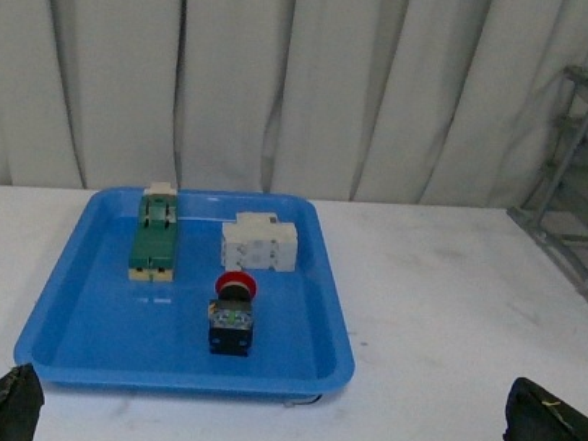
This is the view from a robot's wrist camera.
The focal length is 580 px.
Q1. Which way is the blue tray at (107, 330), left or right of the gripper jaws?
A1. left

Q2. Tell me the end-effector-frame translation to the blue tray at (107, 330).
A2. left: 10.1 centimetres, down: 24.8 centimetres and forward: 33.3 centimetres

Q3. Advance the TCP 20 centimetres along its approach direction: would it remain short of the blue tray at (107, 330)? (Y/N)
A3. Y

